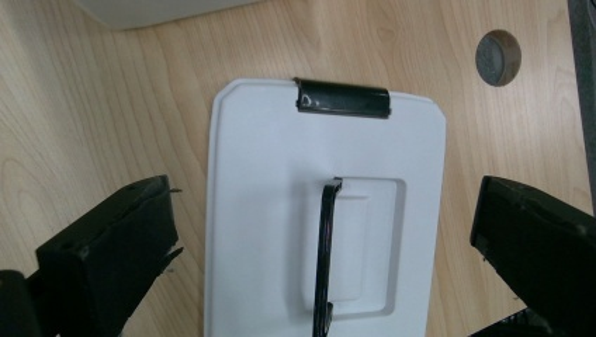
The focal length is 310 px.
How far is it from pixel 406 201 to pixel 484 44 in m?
0.162

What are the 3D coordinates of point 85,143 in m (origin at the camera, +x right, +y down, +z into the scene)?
(-0.143, -0.016, 0.205)

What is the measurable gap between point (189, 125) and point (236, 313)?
13.7cm

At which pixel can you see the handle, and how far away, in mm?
(326, 253), 183 mm

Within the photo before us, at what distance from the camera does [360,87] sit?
0.716 ft

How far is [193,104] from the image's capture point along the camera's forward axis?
21.8 cm

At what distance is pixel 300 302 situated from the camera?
221 mm

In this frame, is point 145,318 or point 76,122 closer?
point 76,122

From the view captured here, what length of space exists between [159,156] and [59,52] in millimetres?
89

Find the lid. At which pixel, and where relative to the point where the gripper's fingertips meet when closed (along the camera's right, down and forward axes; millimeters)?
[267,211], offset (-29, 23, 97)

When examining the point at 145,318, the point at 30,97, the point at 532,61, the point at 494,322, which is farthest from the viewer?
the point at 494,322

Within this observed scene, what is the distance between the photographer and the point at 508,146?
11.19 inches

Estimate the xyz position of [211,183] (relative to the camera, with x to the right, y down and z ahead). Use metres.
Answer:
(-0.059, 0.010, 0.211)

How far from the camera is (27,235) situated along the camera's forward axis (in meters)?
0.202

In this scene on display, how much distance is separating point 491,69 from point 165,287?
329mm

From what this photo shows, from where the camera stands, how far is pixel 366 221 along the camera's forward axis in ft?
0.757

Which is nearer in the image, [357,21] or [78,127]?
[78,127]

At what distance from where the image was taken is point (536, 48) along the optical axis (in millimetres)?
280

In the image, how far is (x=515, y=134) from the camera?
0.285 metres
